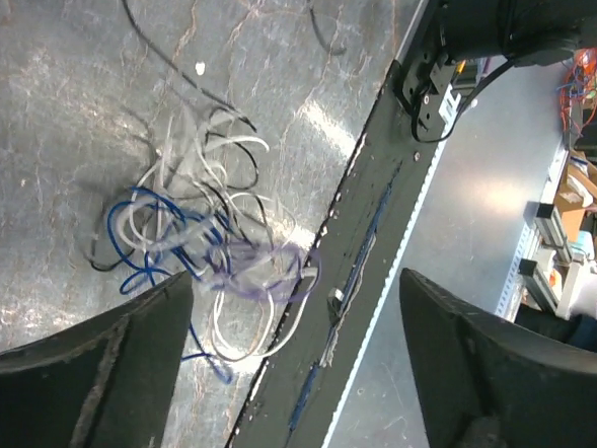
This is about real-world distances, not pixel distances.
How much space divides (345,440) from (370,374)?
0.231 ft

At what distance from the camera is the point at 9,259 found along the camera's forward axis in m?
0.18

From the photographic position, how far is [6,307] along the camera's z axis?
0.19 m

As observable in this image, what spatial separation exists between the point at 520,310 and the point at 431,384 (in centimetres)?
77.4

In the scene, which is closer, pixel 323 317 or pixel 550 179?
pixel 323 317

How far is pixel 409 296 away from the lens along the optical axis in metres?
0.13

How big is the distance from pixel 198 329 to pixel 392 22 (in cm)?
30.5

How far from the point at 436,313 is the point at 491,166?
50.2cm

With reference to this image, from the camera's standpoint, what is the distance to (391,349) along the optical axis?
437 mm

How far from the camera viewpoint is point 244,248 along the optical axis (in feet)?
0.92

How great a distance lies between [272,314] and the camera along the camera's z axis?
0.31 m

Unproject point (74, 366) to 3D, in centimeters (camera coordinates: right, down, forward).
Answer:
(-4.0, 2.6, 7.1)

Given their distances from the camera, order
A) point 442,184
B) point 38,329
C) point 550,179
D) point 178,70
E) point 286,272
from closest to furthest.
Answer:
point 38,329, point 178,70, point 286,272, point 442,184, point 550,179

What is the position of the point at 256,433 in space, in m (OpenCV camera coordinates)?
(-0.033, 0.168, 0.315)

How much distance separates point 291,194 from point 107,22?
0.16 m

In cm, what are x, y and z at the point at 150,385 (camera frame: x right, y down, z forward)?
(-4.0, 4.4, 10.6)

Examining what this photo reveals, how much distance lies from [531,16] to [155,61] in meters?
0.29

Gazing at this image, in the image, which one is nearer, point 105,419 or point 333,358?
point 105,419

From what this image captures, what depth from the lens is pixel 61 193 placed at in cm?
19.4

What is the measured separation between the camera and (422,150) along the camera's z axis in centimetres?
41.3

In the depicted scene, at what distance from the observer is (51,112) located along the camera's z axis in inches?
7.32

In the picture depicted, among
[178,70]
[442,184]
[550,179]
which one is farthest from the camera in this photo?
[550,179]

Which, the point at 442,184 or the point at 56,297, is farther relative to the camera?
the point at 442,184
